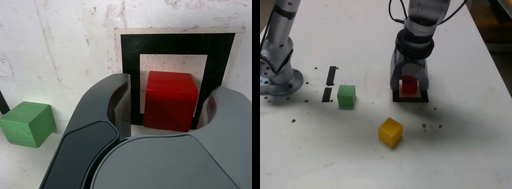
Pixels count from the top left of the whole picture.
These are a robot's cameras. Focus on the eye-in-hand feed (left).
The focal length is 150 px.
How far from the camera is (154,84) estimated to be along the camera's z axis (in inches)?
5.01

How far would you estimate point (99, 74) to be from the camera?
164 millimetres

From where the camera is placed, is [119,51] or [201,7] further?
[119,51]

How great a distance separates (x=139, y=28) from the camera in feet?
0.44

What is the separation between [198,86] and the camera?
0.494 ft

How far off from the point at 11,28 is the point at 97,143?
16.5 centimetres

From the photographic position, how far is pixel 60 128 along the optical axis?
0.719 feet

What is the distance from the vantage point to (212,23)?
0.12m

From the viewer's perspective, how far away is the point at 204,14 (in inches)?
4.75

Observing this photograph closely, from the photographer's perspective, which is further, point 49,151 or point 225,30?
point 49,151

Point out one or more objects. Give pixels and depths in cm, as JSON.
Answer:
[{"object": "green cube", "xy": [26, 123], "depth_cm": 16.8}, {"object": "red cube", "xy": [170, 100], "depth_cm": 12.0}]

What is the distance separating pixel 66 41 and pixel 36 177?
293 millimetres

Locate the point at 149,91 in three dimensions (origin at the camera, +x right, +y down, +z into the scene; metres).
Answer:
(0.020, -0.003, 0.121)

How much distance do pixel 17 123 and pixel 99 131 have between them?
0.478ft

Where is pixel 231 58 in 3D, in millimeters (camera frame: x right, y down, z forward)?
(93, -32, 133)

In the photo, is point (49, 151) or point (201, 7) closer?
point (201, 7)

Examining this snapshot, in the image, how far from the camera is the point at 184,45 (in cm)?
13.5

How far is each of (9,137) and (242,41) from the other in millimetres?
258
